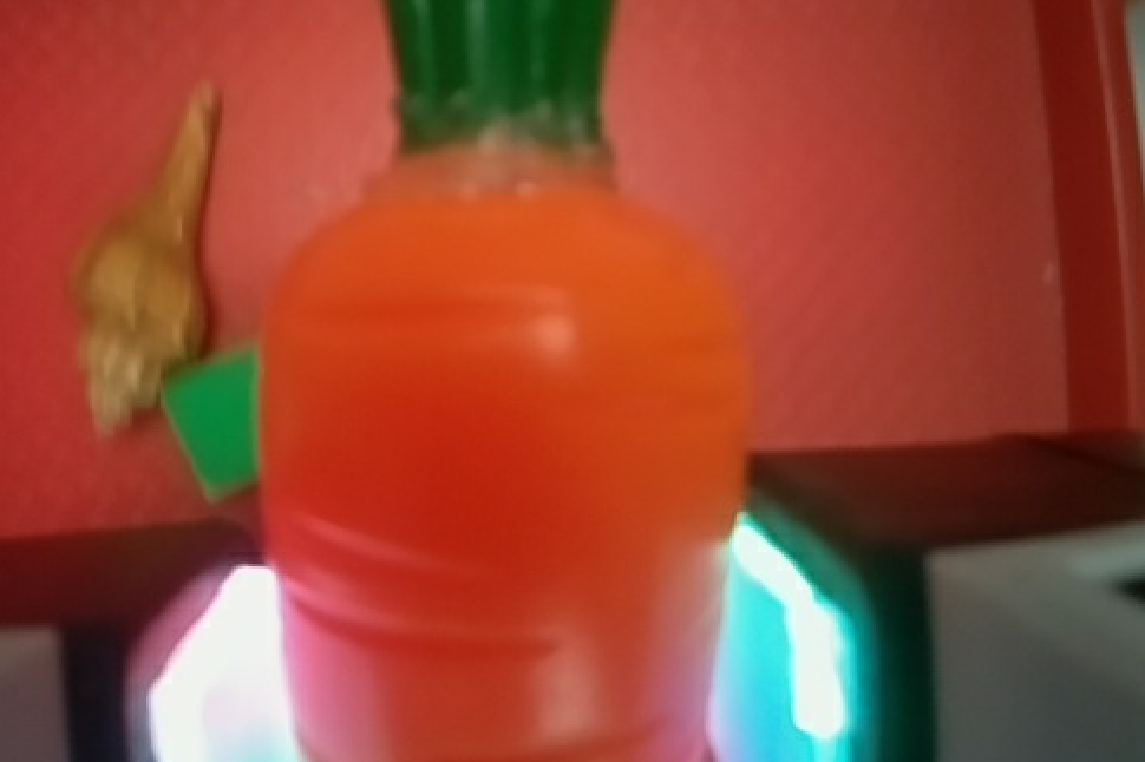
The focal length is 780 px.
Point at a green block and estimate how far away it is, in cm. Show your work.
Location: (213, 395)
Edge pixels: (210, 359), (210, 498)
Span in the image = 498 - 359 = 139 px
True span: about 3.4 cm
Depth = focal length * true span / span in the image = 780 * 3.4 / 139 = 19.1 cm
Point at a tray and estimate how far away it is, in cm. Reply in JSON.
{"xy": [869, 88], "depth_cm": 21.2}
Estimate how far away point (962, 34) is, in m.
0.21
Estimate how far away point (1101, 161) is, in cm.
19.9
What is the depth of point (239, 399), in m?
0.19
